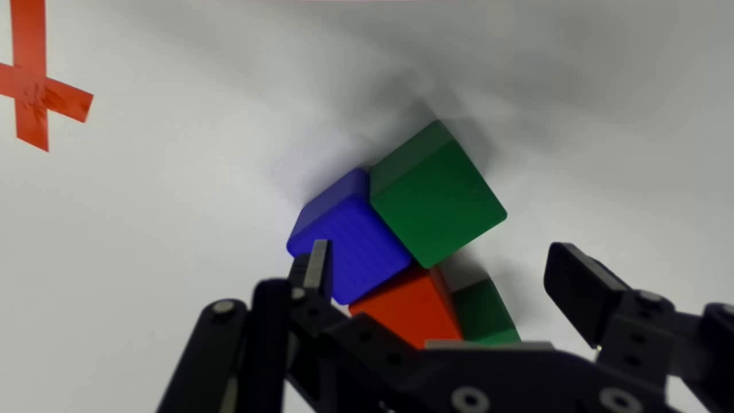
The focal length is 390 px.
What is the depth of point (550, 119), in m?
0.22
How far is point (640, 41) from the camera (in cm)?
20.6
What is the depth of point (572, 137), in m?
0.23
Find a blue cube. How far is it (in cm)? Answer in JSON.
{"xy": [340, 218], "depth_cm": 19.5}
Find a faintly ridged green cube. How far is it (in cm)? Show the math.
Position in the image: (434, 201)
Edge pixels: (391, 228), (474, 166)
Span in pixels = sqrt((474 - 391)^2 + (228 - 166)^2) = 104 px
Physical span: about 4.9 cm
Distance = focal length * physical span / span in pixels = 390 * 4.9 / 104 = 18.4 cm
